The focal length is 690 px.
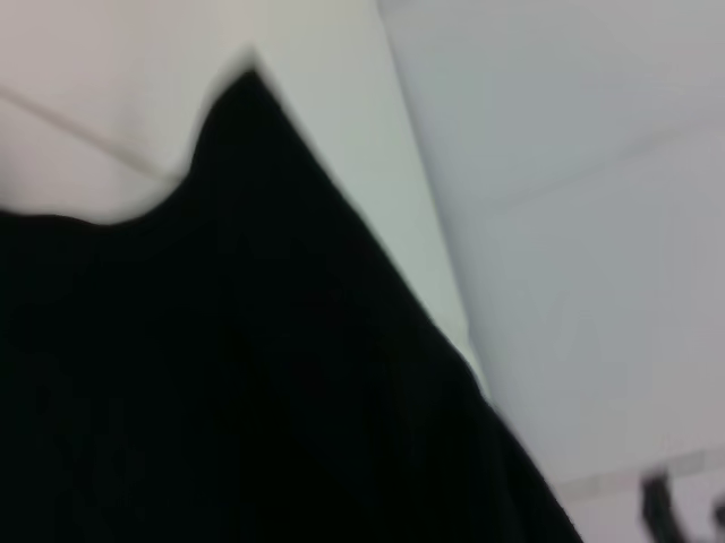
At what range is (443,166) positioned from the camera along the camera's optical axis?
3.107 feet

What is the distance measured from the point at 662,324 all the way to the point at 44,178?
67.3 centimetres

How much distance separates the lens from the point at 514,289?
859 mm

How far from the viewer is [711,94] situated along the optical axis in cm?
81.3

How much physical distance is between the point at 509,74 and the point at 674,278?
13.82 inches

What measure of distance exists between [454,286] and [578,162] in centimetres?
21.7

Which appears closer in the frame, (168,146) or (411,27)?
(168,146)

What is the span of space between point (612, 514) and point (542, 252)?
1.011 feet

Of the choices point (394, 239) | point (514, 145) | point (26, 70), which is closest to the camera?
point (26, 70)

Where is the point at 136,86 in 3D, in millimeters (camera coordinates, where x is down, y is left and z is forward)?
(-111, 127, 405)

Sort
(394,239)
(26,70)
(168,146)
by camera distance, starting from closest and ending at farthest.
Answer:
(26,70) < (168,146) < (394,239)

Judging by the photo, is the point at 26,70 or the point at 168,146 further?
the point at 168,146

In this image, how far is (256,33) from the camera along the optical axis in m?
0.596

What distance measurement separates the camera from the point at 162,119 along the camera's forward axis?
41.6 centimetres

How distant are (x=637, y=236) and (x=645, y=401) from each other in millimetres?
189

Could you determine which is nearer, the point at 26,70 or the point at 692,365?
the point at 26,70

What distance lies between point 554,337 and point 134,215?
0.591 metres

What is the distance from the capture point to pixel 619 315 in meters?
0.797

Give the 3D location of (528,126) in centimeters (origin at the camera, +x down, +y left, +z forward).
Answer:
(-19.6, -22.6, 90.5)

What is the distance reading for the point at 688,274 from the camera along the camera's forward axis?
77.5cm

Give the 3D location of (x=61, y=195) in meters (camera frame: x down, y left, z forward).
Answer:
(-0.037, 0.134, 0.319)

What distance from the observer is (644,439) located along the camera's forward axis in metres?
0.754

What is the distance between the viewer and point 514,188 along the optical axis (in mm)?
892
